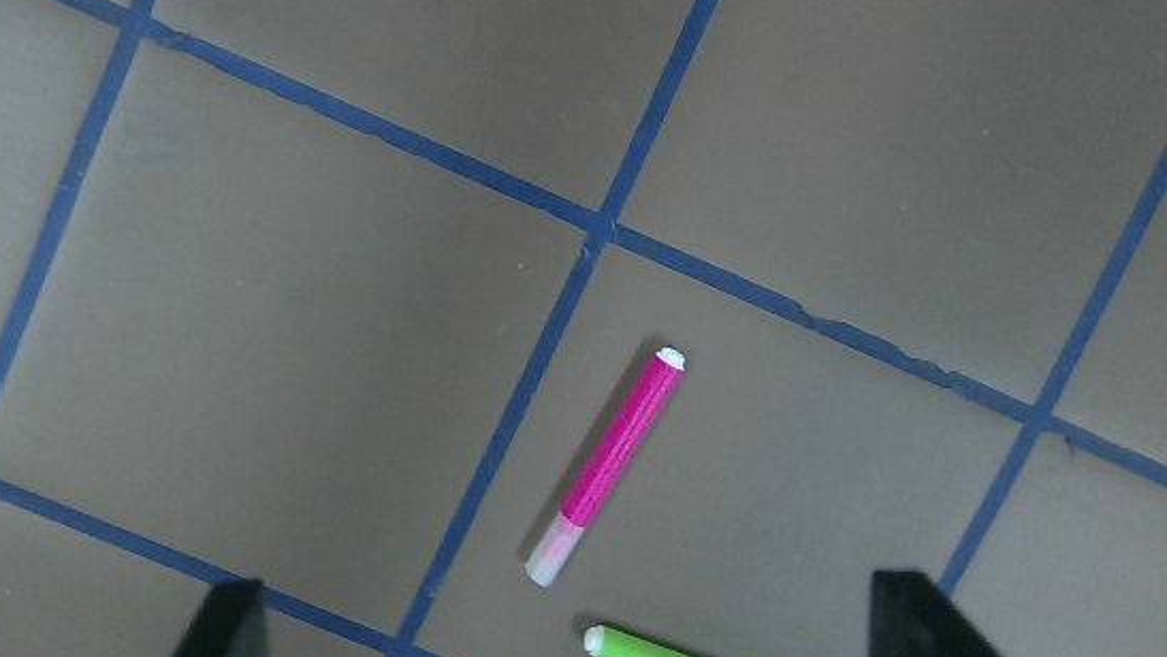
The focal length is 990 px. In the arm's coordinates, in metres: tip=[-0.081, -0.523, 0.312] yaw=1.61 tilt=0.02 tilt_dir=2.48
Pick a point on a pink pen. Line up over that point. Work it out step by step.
Pink pen: pixel (658, 385)
Where the gripper would land: (505, 299)
Error right in the image ≈ 0.071 m
Error up in the image ≈ -0.042 m
Image right, in the arm's axes = (cos(yaw), sin(yaw)) = (cos(1.61), sin(1.61)) = (-0.039, 0.999)
Image up, in the arm's axes = (-sin(yaw), cos(yaw)) = (-0.999, -0.039)
Move = error right × image right + error up × image up = 0.071 × (-0.039, 0.999) + (-0.042) × (-0.999, -0.039) = (0.039, 0.073) m
Goal = tip + move = (-0.081, -0.523) + (0.039, 0.073) = (-0.042, -0.450) m
Length of the move = √(0.039² + 0.073²) = 0.083 m
Lined up before the move (within 0.02 m)? 0.083 ≥ 0.02, so no
